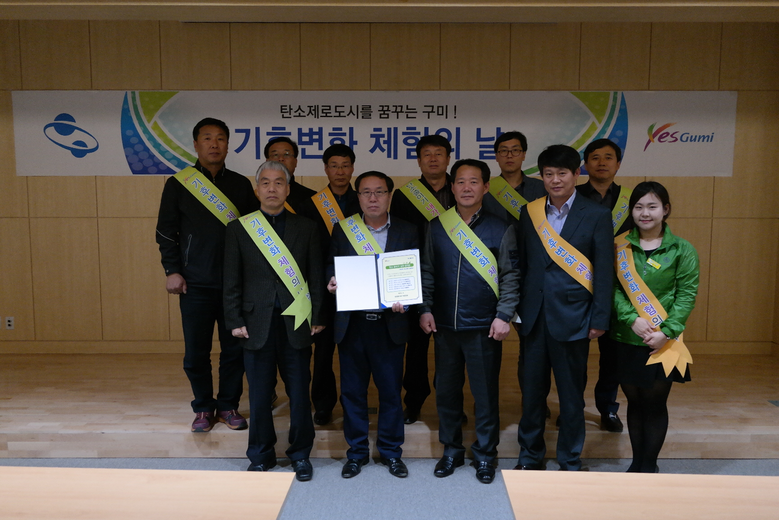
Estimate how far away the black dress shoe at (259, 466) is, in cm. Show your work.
Edge pixels: (247, 468), (276, 464)
True size across the line of sight ≈ 16.3 cm
Size in the image = √((276 − 247)² + (468 − 464)²) = 29 px
Focal length ≈ 650 px
Distance = focal length × true size / size in the image = 650 × 16.3 / 29 = 365.3 cm
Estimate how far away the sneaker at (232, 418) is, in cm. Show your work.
Edge pixels: (217, 420), (246, 420)
True size across the line of sight ≈ 17.6 cm
Size in the image = 246 − 217 = 29 px
Distance = focal length × true size / size in the image = 650 × 17.6 / 29 = 394.5 cm
